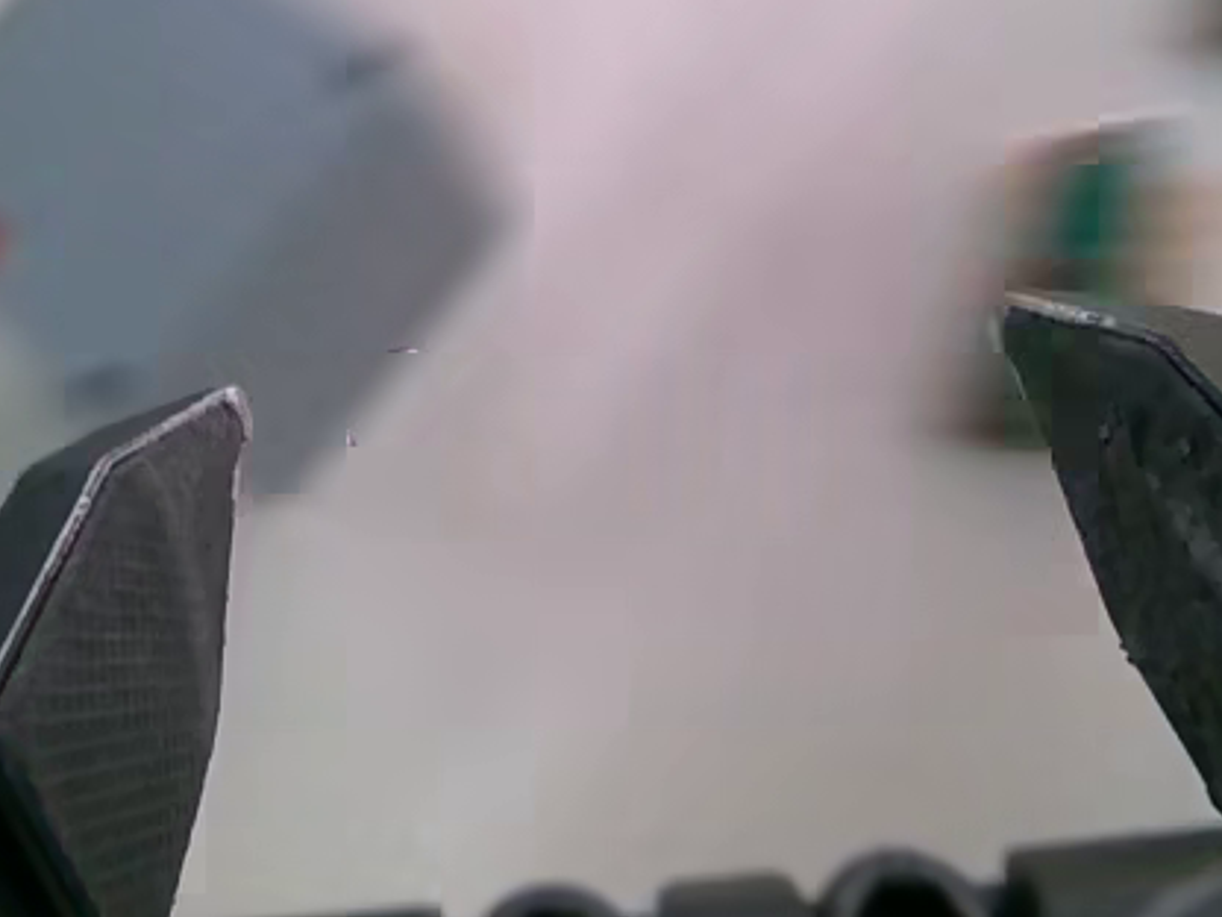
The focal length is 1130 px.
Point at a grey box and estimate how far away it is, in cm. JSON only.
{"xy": [283, 216], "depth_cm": 16.3}
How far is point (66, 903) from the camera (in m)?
0.063
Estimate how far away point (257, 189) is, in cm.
16.2
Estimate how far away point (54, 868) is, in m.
0.063
